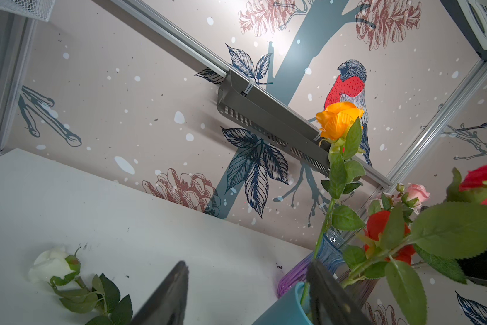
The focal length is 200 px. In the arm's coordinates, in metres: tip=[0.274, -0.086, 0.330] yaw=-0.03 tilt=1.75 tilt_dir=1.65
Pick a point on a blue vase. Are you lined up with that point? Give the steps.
Blue vase: pixel (284, 320)
Where the gripper would land if lowered vertically: below the image
Gap right in the image: about 0.139 m
Gap up in the image: about 0.117 m
Image right, in the arm's axes = (cos(yaw), sin(yaw)) = (cos(-0.03), sin(-0.03)) = (1.000, -0.030)
Image up, in the arm's axes = (-sin(yaw), cos(yaw)) = (0.030, 1.000)
Move = gap right * image right + gap up * image up = 0.139 * (1.000, -0.030) + 0.117 * (0.030, 1.000) = (0.143, 0.113) m
Target = tip + move = (0.274, -0.086) + (0.143, 0.113) = (0.417, 0.027) m
Length of the move = sqrt(0.143^2 + 0.113^2) = 0.182 m
Lined up (within 0.02 m)? 0.182 >= 0.02, so no
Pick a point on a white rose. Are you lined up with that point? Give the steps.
White rose: pixel (50, 264)
Where the gripper would land if lowered vertically: below the image
Gap right in the image: about -0.170 m
Gap up in the image: about 0.174 m
Image right, in the arm's axes = (cos(yaw), sin(yaw)) = (cos(-0.03), sin(-0.03)) = (1.000, -0.030)
Image up, in the arm's axes = (-sin(yaw), cos(yaw)) = (0.030, 1.000)
Move = gap right * image right + gap up * image up = -0.170 * (1.000, -0.030) + 0.174 * (0.030, 1.000) = (-0.165, 0.179) m
Target = tip + move = (0.274, -0.086) + (-0.165, 0.179) = (0.109, 0.093) m
Length of the move = sqrt((-0.165)^2 + 0.179^2) = 0.243 m
Lined up (within 0.02 m)? 0.243 >= 0.02, so no
